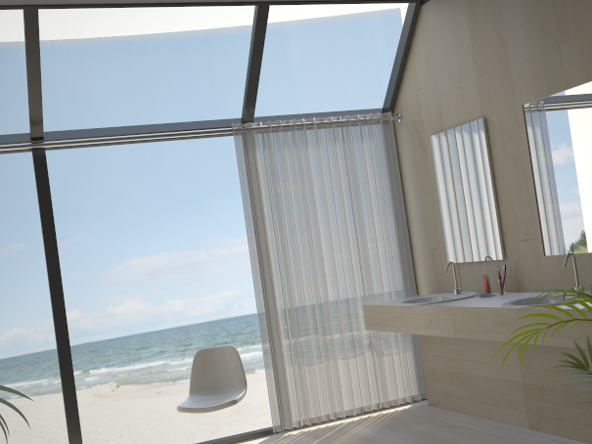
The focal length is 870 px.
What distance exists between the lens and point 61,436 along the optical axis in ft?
49.9

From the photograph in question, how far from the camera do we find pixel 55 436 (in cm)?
1519

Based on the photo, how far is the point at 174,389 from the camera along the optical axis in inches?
621

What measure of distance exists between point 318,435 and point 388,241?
145 cm

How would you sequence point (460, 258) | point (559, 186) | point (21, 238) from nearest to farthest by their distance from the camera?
point (559, 186) < point (460, 258) < point (21, 238)

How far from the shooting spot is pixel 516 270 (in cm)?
510

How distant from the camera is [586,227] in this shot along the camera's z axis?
176 inches

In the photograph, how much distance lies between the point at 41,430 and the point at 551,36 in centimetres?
1284

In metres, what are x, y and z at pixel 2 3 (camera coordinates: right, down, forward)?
(-1.59, -1.19, 4.79)

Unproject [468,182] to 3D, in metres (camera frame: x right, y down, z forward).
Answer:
(1.09, -0.25, 5.44)

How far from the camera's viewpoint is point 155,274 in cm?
1582

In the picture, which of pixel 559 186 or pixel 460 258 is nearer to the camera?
pixel 559 186

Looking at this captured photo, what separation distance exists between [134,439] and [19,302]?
10.3 feet

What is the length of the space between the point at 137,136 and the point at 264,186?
2.96 feet

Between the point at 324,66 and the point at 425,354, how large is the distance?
1105cm

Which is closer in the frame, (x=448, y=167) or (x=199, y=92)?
(x=448, y=167)

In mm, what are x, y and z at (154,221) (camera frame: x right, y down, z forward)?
(-2568, -9, 15872)

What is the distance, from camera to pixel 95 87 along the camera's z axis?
51.9 feet

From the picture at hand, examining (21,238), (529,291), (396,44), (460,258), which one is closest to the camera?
(529,291)

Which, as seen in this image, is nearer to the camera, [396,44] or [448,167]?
[448,167]

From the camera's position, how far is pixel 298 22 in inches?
644

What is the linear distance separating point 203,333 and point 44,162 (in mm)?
10689

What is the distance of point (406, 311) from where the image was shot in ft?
17.5
